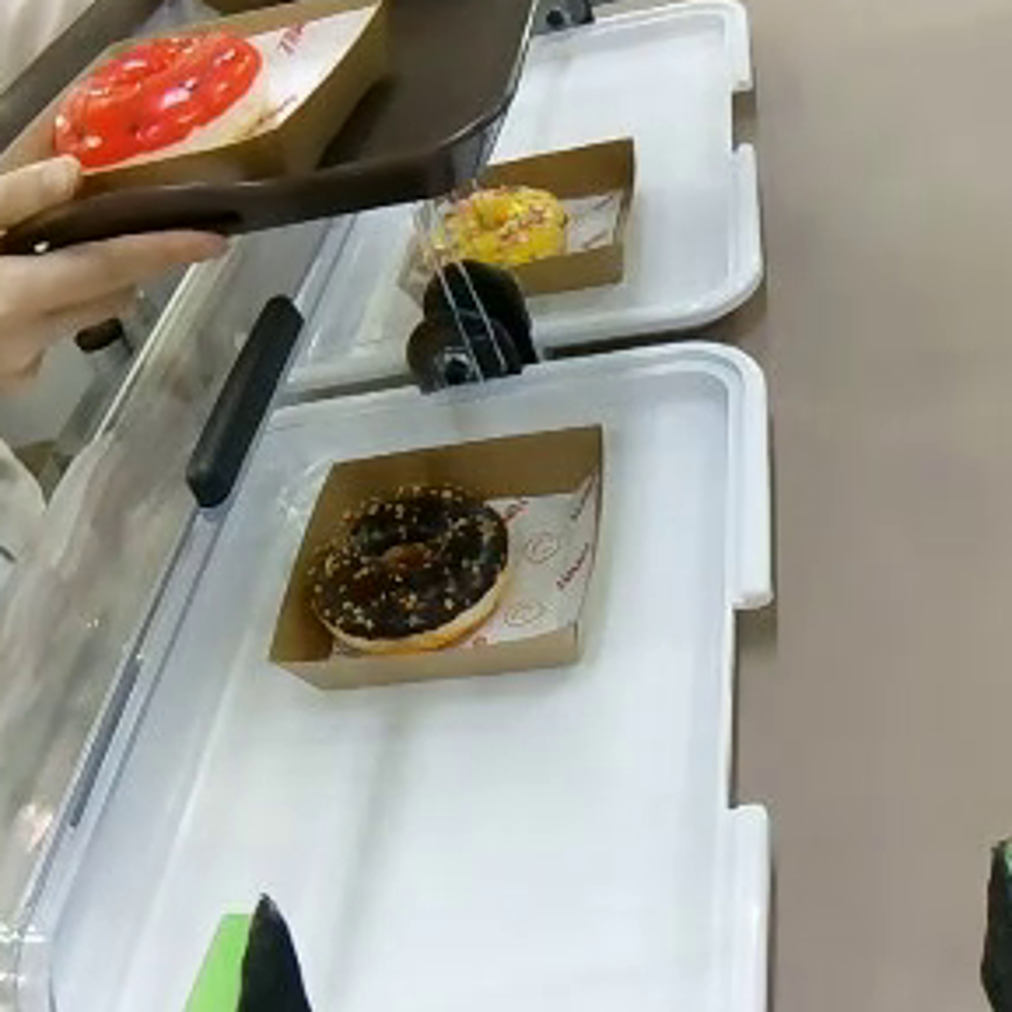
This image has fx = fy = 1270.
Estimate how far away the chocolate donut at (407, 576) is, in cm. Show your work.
Physical span ≈ 9.0 cm
Opposite edges: (313, 570), (506, 570)
Span in pixels = 506 - 313 = 193 px
Depth = focal length × physical span / span in pixels = 1270 × 9.0 / 193 = 59.2 cm
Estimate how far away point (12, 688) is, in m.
0.356
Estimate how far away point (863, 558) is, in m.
0.536
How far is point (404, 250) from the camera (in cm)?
78.9
